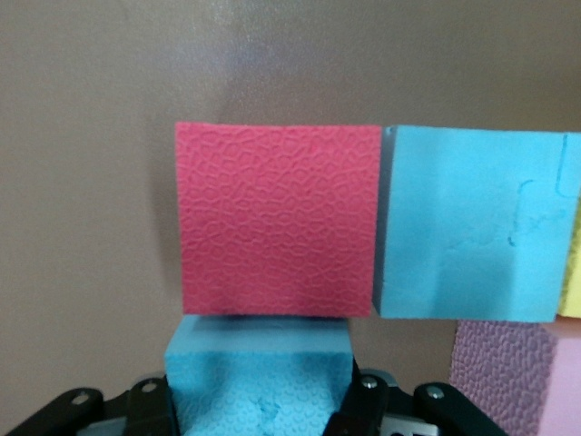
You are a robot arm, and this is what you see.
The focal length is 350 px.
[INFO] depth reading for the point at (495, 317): 112 mm.
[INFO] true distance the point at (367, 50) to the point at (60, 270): 175 mm.
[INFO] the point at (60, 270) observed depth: 168 mm.
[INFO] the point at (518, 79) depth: 156 mm.
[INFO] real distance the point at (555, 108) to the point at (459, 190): 98 mm.
